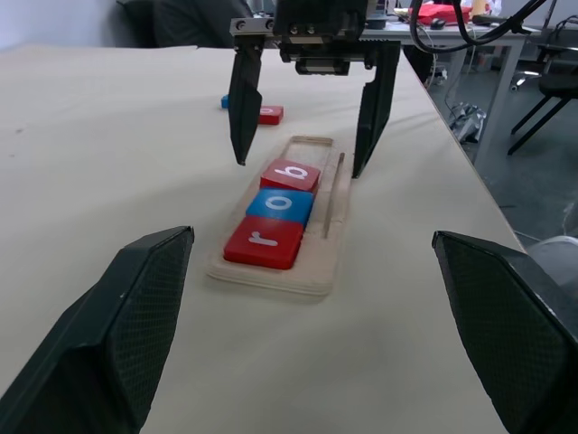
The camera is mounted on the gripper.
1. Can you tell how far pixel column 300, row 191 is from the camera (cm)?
20.7 cm.
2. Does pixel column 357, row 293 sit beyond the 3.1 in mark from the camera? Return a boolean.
True
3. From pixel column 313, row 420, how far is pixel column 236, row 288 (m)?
0.067 m.
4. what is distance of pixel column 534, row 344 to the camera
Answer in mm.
62 mm.
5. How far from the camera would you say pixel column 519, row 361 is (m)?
0.066 m.
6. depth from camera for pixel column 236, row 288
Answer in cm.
15.9 cm.
